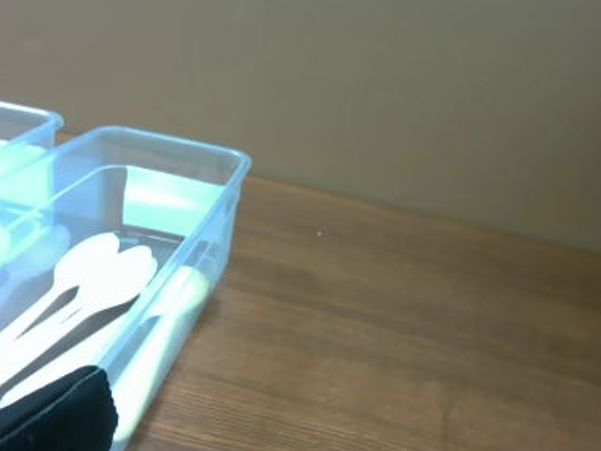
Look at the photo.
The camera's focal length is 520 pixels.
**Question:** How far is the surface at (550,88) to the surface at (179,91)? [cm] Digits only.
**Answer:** 42.7

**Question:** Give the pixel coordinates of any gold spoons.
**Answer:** Can't see any gold spoons

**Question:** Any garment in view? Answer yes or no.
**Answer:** No

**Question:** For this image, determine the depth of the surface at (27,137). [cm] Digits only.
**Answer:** 40.6

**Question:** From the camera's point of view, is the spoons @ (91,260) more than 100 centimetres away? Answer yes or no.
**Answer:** No

